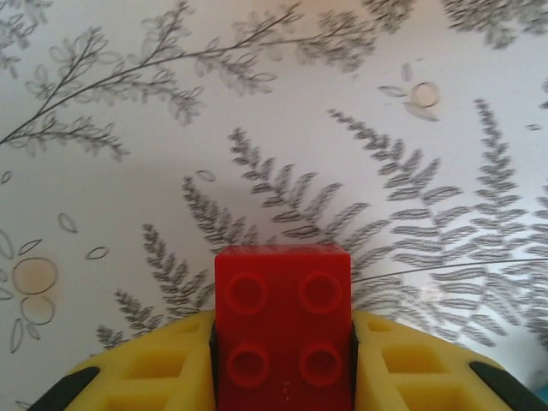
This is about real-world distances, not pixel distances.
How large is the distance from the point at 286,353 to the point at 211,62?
0.266 feet

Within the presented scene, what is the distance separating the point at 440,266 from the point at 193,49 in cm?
9.6

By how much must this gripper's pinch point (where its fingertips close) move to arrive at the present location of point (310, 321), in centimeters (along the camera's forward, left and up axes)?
(-1.6, -0.6, 0.7)

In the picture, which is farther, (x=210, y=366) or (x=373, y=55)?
(x=373, y=55)

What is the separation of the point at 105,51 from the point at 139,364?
3.35 inches

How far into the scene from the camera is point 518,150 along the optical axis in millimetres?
98

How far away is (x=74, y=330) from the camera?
97 millimetres

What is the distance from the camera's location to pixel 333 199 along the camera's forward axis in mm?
97

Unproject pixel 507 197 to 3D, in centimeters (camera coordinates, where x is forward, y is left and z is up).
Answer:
(9.8, -6.8, 0.3)

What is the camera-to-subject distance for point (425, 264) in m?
0.10

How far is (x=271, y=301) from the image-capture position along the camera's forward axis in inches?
3.06

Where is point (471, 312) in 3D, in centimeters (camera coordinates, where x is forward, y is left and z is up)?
(9.8, -5.8, -3.2)

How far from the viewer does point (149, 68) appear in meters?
0.10

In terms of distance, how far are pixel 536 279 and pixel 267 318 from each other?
8.2cm

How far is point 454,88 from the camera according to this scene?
97mm

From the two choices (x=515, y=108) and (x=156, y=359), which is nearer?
(x=156, y=359)

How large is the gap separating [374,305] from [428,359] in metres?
0.03

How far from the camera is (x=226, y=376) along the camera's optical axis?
7.8 centimetres

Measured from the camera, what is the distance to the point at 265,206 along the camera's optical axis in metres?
0.10

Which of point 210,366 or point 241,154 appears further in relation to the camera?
point 241,154

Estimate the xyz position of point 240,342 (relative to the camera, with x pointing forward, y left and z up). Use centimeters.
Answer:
(7.8, 0.9, -3.2)

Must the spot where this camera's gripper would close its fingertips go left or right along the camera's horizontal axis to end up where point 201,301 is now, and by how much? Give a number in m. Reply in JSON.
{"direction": "left", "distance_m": 0.024}

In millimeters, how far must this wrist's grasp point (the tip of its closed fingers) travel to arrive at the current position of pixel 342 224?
34

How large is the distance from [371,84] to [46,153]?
9.7cm
